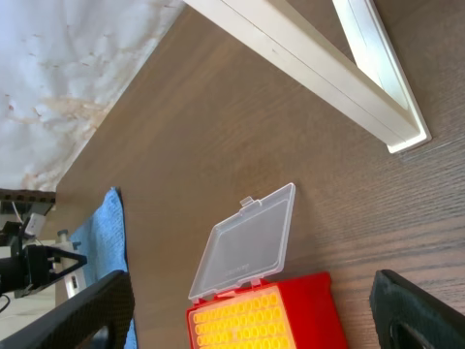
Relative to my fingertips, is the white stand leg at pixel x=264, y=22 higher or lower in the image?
Higher
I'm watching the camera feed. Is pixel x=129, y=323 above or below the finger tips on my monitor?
Below
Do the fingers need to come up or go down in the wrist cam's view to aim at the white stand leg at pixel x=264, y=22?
Up
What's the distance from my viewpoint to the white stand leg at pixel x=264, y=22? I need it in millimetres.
129 mm
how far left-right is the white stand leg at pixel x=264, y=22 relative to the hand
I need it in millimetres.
Right by 4 mm
